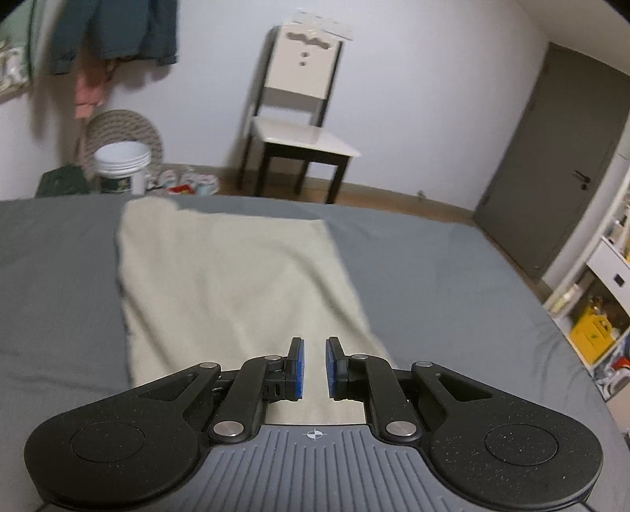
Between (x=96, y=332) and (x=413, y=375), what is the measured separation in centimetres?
29.3

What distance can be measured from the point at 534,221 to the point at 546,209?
0.163 metres

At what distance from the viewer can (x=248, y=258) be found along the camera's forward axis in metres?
0.387

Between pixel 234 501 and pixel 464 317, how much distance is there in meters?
0.465

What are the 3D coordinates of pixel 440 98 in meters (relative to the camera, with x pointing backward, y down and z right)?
(-1.513, -1.096, 0.814)

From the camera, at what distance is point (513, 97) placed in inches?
63.25

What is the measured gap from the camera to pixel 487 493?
0.035 meters

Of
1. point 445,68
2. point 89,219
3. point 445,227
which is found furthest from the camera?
point 445,68

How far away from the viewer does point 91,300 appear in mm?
259

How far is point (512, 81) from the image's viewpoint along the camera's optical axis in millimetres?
1497

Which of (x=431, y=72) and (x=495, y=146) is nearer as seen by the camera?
(x=431, y=72)

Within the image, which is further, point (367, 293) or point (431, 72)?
point (431, 72)

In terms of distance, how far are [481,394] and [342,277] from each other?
0.335 m

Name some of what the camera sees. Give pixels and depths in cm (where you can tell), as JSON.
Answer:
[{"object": "grey bed", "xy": [433, 275], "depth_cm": 49.1}, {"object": "shirt", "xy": [236, 284], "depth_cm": 34.9}, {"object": "chair", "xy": [299, 130], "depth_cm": 123.1}, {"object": "door", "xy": [558, 157]}, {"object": "bucket", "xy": [121, 166], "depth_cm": 89.9}]

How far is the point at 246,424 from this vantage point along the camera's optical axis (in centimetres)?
6.1

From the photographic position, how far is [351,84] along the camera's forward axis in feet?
4.367

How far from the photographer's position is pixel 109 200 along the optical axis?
15.70 inches

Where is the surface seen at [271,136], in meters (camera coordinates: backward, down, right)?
(-1.038, -0.514, -0.156)
